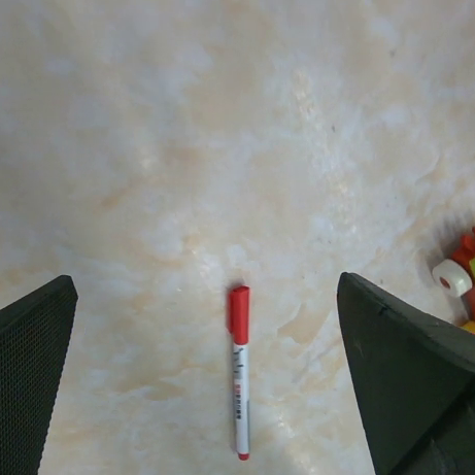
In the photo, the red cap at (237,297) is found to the right of the gripper.
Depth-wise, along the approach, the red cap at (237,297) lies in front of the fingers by 8.0 cm.
